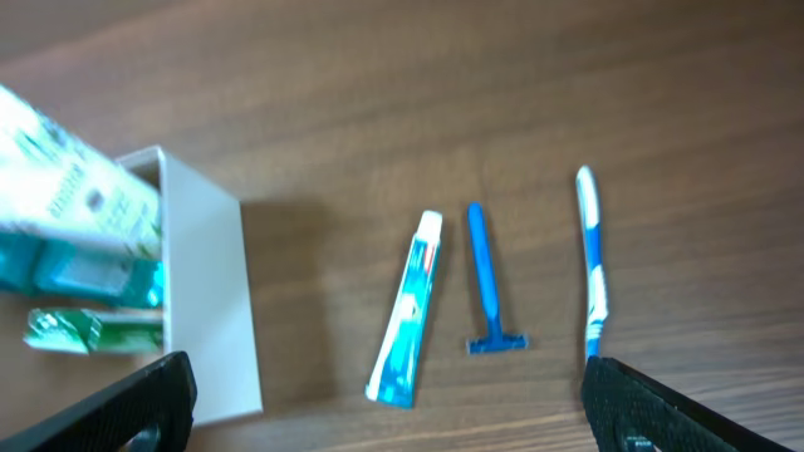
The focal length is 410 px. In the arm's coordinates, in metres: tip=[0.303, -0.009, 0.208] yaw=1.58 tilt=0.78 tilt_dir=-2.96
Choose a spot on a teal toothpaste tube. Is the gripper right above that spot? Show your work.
Teal toothpaste tube: pixel (390, 388)
Where the gripper would land: (448, 369)
Error right in the image ~ -0.042 m
Error up in the image ~ -0.014 m
Image right, in the arm's axes = (cos(yaw), sin(yaw)) = (cos(1.58), sin(1.58)) = (-0.009, 1.000)
Image up, in the arm's axes = (-sin(yaw), cos(yaw)) = (-1.000, -0.009)
Move = error right * image right + error up * image up = -0.042 * (-0.009, 1.000) + (-0.014) * (-1.000, -0.009) = (0.014, -0.042) m
New position = tip + move = (0.303, -0.009) + (0.014, -0.042) = (0.317, -0.051) m
Length of the move = sqrt(0.014**2 + (-0.042)**2) = 0.044 m
Lined up (within 0.02 m)? 0.044 >= 0.02, so no
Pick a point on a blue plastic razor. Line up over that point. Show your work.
Blue plastic razor: pixel (498, 343)
Where the gripper would land: (448, 369)
Error right in the image ~ 0.036 m
Error up in the image ~ 0.018 m
Image right, in the arm's axes = (cos(yaw), sin(yaw)) = (cos(1.58), sin(1.58)) = (-0.009, 1.000)
Image up, in the arm's axes = (-sin(yaw), cos(yaw)) = (-1.000, -0.009)
Move = error right * image right + error up * image up = 0.036 * (-0.009, 1.000) + 0.018 * (-1.000, -0.009) = (-0.018, 0.036) m
New position = tip + move = (0.303, -0.009) + (-0.018, 0.036) = (0.285, 0.027) m
Length of the move = sqrt((-0.018)**2 + 0.036**2) = 0.040 m
Lined up before moving (within 0.02 m)? 0.040 >= 0.02, so no
